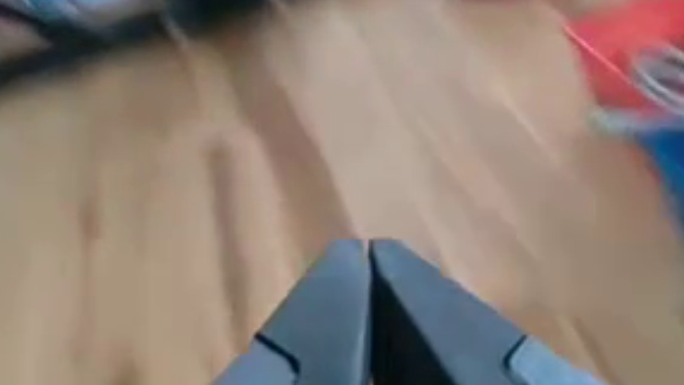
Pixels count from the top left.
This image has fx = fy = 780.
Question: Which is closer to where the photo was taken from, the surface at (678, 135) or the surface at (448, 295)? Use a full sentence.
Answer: Out of the surface at (678, 135) and the surface at (448, 295), closest to the camera is the surface at (448, 295).

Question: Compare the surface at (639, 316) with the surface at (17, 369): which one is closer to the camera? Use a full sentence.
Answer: Between the surface at (639, 316) and the surface at (17, 369), the lens is nearest to the surface at (639, 316).

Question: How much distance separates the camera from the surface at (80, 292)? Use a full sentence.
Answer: In camera coordinates, the surface at (80, 292) has a depth of 0.520 m.

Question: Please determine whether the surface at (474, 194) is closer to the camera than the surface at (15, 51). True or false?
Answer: True

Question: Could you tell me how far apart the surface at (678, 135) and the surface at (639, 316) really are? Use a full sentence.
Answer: In the real scene, the surface at (678, 135) and the surface at (639, 316) are separated by 0.097 m, point to point.

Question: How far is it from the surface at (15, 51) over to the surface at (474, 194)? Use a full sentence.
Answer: The estimated distance from the surface at (474, 194) to the surface at (15, 51) is 0.565 m.

